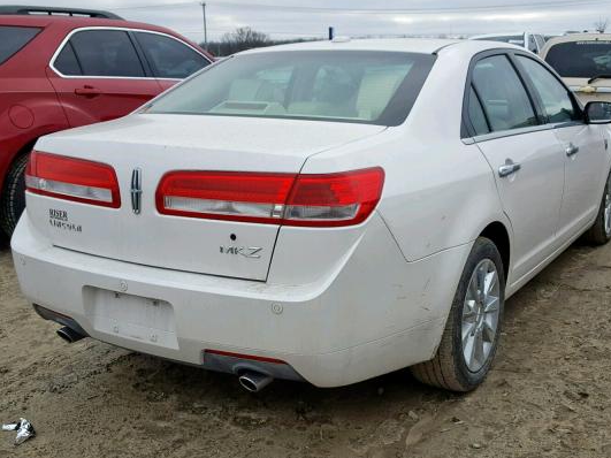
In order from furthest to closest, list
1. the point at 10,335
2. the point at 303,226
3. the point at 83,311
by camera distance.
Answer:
the point at 10,335 > the point at 83,311 > the point at 303,226

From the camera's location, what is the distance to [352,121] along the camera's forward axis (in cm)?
290

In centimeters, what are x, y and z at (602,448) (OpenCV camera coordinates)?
(114, 84, 275)

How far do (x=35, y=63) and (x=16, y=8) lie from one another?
767mm

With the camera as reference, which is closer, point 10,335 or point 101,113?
point 10,335

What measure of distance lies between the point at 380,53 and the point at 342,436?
1757 mm

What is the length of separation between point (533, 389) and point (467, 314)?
20.1 inches

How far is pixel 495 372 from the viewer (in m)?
3.43

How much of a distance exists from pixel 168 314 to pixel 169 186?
459 mm

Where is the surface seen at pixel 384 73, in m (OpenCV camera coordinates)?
(0.35, -0.70, 3.22)

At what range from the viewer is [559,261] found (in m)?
5.25

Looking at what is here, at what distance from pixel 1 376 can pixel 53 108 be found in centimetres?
252

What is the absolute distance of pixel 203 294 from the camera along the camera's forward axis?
2490 millimetres

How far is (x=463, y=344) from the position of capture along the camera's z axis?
304 centimetres

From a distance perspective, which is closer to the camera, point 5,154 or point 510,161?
point 510,161

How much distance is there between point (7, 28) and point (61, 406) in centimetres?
338

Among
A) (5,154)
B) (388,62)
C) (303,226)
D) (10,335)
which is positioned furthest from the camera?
(5,154)

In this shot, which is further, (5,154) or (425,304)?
(5,154)

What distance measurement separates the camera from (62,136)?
119 inches

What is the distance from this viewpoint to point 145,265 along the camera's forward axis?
2.67 metres

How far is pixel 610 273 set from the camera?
4941 mm

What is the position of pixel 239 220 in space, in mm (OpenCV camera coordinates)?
(-220, -29, 2448)

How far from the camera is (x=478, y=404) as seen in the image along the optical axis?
3118 mm
